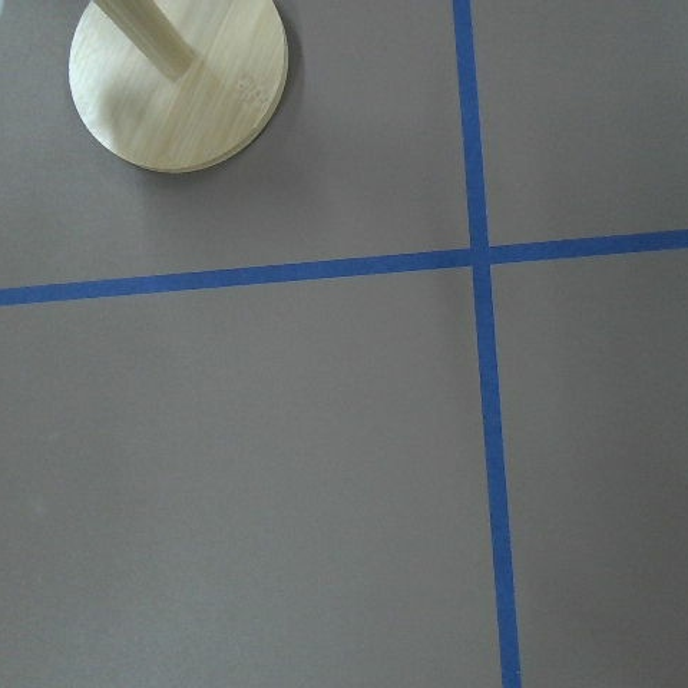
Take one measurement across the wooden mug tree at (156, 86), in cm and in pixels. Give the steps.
Actual size ≈ 12.5 cm
Opposite edges: (70, 86), (283, 86)
Size in pixels = 283 - 70 = 213 px
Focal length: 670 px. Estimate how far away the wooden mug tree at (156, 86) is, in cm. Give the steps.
Depth = focal length * actual size / size in pixels = 670 * 12.5 / 213 = 39.3 cm
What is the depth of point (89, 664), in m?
0.385
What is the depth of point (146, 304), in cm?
38.8
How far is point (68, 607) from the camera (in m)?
0.387
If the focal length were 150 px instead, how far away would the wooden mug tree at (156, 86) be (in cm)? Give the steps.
Depth = focal length * actual size / size in pixels = 150 * 12.5 / 213 = 8.8 cm
